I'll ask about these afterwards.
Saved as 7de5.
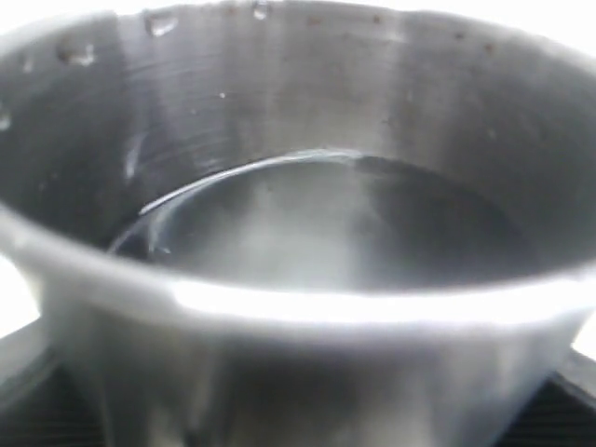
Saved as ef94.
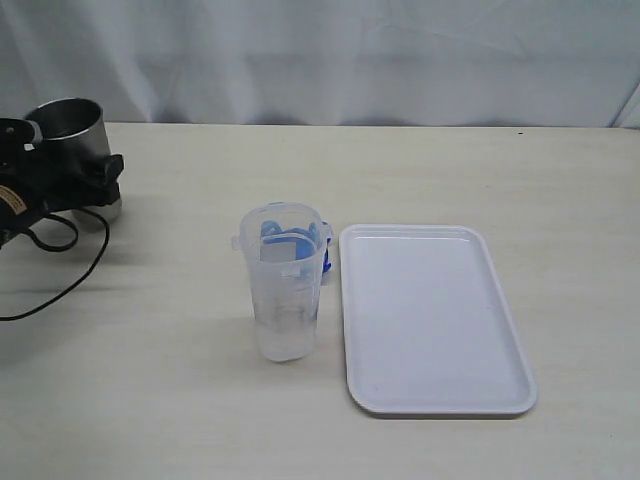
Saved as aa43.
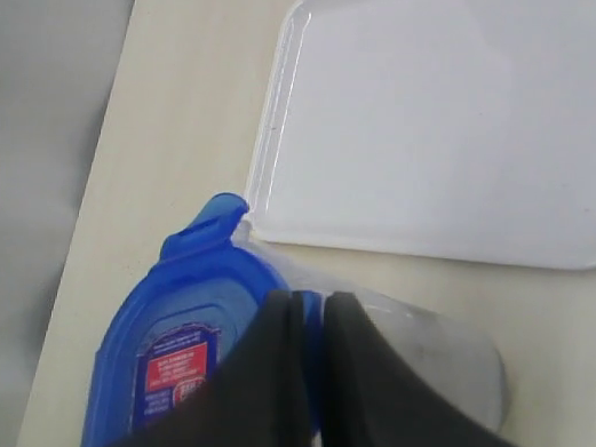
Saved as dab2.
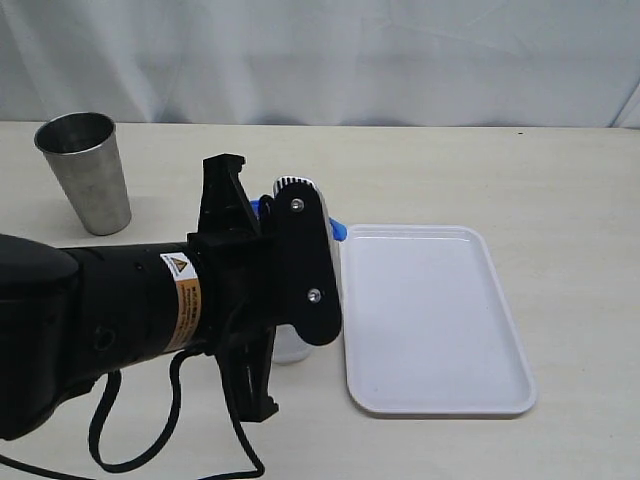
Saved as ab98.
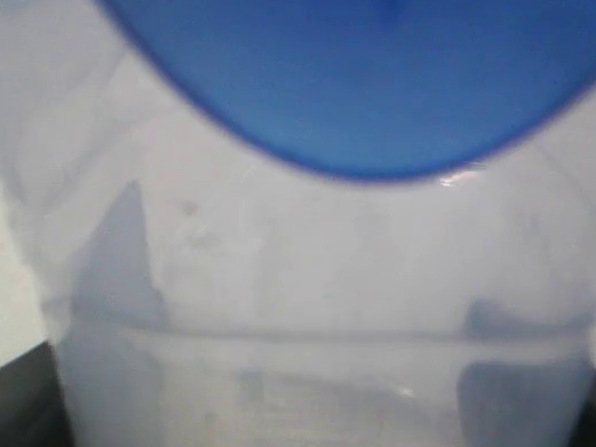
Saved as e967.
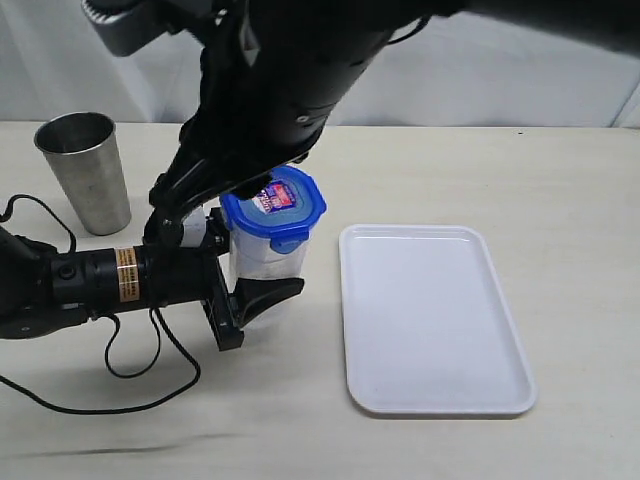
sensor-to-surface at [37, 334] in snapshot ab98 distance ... 0.281 m
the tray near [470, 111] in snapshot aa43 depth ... 0.316 m
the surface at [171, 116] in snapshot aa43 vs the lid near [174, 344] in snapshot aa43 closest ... The lid near [174, 344] in snapshot aa43
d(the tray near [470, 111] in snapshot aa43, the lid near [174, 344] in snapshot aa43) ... 0.223 m
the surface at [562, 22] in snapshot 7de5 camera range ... 0.358 m
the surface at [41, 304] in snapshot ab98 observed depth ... 0.304 m
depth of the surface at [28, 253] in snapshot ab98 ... 0.347 m
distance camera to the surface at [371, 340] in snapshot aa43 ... 0.096 m
